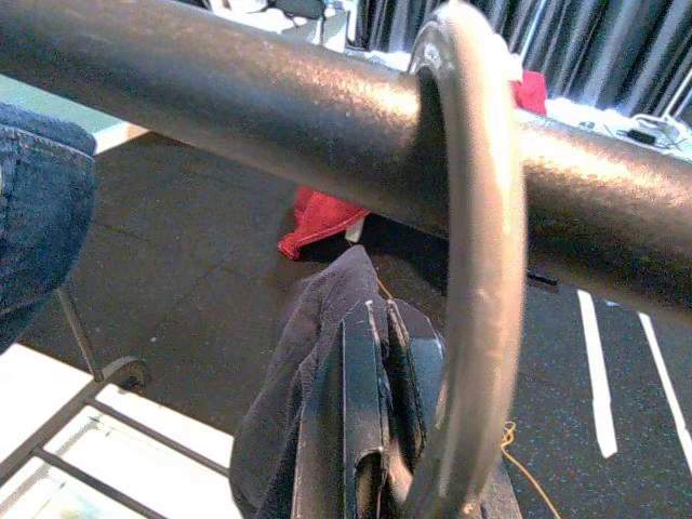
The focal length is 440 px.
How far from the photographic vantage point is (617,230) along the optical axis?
0.273 feet

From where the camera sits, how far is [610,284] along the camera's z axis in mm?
90

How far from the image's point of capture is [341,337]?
0.081 m

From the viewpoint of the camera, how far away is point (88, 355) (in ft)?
2.652

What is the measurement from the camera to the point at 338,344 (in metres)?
0.079

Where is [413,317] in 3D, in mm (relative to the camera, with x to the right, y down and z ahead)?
(14, 13, 91)

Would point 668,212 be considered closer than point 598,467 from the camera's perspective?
Yes

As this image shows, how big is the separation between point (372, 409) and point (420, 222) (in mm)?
42

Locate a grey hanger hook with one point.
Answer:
(476, 217)

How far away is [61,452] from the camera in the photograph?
2.799 feet

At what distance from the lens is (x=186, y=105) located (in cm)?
10.4

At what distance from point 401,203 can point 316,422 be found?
0.151 ft

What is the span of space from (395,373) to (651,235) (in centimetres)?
5.5

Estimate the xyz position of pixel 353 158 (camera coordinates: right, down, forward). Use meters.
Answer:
(0.002, -0.019, 0.089)

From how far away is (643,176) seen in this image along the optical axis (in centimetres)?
8.4

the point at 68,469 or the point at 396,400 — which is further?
the point at 68,469
